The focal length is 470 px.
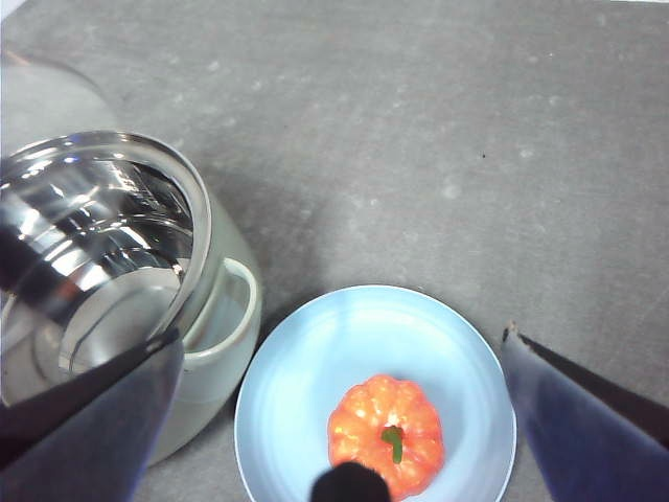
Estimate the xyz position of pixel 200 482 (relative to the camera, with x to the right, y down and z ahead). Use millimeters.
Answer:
(-105, 172, 350)

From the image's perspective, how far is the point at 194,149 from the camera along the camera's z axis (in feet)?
1.762

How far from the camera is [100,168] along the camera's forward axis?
0.366 m

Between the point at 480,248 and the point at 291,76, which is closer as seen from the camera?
the point at 480,248

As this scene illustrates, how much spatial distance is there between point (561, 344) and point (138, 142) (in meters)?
0.353

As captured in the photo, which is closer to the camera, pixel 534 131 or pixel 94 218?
pixel 94 218

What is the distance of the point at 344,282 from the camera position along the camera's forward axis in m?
0.420

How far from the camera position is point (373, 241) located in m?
0.440

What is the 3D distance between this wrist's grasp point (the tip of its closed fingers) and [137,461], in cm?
5.8

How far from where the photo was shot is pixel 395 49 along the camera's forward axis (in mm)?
583

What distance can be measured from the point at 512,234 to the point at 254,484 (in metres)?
0.292

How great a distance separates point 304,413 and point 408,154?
0.908 ft

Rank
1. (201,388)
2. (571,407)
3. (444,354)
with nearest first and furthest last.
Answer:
(571,407) < (201,388) < (444,354)

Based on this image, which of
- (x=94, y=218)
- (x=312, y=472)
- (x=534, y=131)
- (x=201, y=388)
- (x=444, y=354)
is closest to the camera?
(x=201, y=388)

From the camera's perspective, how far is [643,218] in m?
0.412

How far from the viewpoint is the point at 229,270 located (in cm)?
30.4

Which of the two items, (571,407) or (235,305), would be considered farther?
(235,305)

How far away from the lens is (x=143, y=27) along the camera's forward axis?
688 millimetres

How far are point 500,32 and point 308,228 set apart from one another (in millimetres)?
347

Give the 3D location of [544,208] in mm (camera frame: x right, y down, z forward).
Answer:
(184, -38, 432)

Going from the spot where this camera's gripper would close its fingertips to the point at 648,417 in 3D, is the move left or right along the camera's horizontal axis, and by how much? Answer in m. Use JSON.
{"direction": "right", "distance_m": 0.055}

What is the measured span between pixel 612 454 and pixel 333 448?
0.779ft

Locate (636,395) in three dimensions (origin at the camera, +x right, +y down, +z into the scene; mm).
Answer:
(58, 29, 94)

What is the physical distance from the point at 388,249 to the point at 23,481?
1.228ft

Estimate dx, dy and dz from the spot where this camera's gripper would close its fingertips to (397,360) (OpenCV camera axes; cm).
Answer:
(4.4, 6.2, 24.2)

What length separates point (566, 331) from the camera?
37.1 centimetres

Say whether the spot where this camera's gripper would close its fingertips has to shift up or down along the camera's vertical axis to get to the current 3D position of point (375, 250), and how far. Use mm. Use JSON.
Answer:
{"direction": "up", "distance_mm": 25}
